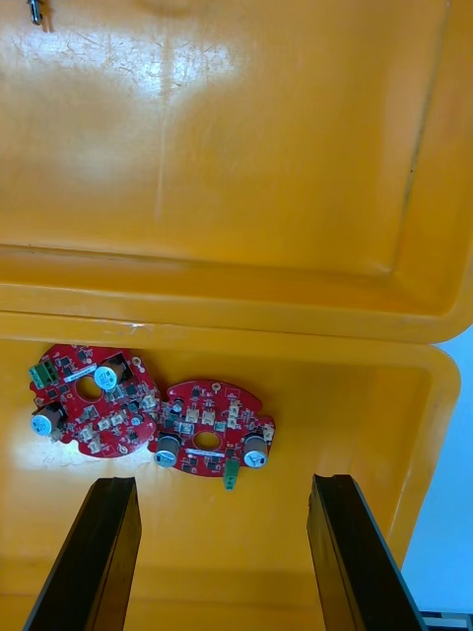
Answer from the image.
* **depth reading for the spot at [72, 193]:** 9.2 inches
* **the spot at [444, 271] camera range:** 7.9 inches
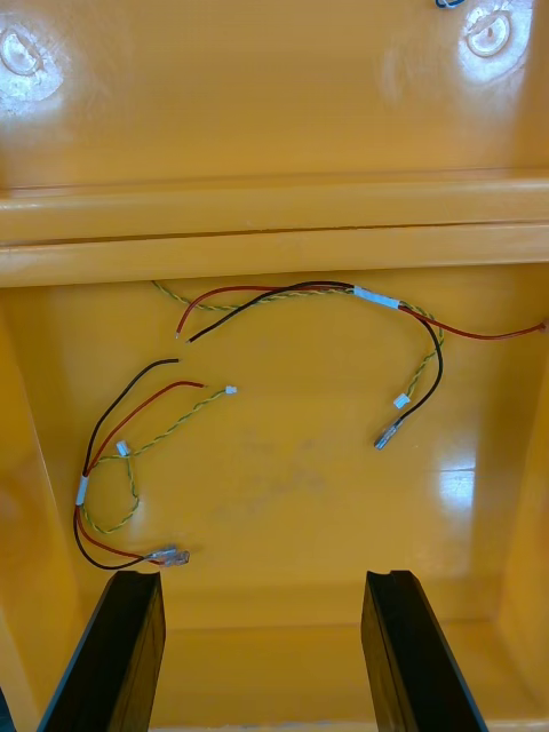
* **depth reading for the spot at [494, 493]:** 11.4 inches
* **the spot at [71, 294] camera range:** 9.3 inches
